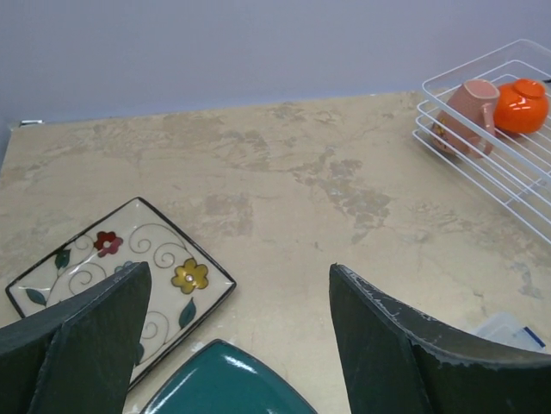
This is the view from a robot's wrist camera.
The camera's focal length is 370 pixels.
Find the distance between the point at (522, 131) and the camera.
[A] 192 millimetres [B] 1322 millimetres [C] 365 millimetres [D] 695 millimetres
[D] 695 millimetres
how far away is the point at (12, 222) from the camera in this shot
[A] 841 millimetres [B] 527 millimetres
[B] 527 millimetres
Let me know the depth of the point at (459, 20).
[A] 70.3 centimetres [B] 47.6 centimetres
[A] 70.3 centimetres
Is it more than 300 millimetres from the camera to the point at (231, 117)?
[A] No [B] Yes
[B] Yes
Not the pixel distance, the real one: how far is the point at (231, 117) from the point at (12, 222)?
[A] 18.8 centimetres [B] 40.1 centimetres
[B] 40.1 centimetres
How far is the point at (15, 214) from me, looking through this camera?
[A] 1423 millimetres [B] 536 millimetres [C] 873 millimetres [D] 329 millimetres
[B] 536 millimetres
